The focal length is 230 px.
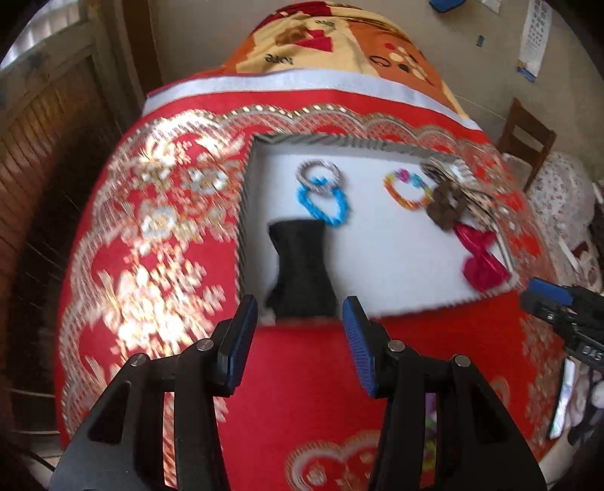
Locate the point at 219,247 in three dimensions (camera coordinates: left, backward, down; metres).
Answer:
(0.081, -0.230, -0.001)

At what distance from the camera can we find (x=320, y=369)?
18.1 cm

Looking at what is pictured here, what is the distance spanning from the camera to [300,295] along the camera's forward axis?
16.1 centimetres

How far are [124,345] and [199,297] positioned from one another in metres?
0.10

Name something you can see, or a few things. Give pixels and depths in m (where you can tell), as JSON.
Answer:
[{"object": "white tray", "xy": [377, 260], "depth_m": 0.234}, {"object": "blue bracelet", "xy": [325, 204]}, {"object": "black bow", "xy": [299, 270], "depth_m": 0.171}]

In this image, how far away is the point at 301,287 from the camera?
16.4 centimetres

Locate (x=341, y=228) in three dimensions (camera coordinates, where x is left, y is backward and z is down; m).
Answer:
(-0.046, -0.249, -0.021)

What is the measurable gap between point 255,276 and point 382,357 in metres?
0.16

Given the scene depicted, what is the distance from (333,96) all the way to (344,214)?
216 mm

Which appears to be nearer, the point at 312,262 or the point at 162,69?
the point at 312,262

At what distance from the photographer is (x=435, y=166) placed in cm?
27.9

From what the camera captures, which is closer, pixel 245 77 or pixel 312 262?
pixel 312 262

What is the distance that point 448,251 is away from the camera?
0.808 ft

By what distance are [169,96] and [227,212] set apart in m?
0.27

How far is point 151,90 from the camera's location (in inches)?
18.43

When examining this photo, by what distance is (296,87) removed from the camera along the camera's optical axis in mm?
314

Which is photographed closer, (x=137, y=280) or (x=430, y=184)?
(x=137, y=280)

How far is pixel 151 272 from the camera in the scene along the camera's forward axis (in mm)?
209
